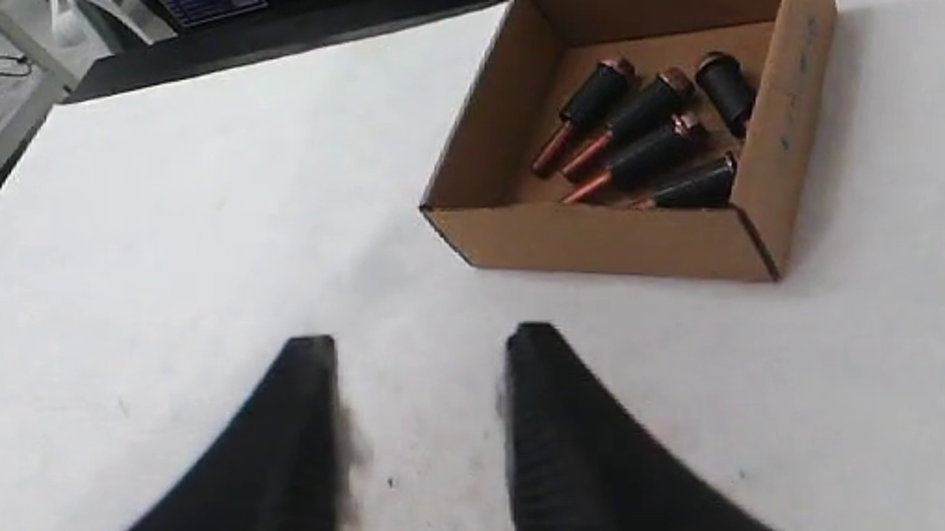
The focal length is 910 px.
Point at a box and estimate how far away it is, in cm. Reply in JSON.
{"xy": [749, 244], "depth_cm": 33.3}
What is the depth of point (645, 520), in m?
0.08
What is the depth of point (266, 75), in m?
0.69
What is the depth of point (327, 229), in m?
0.53
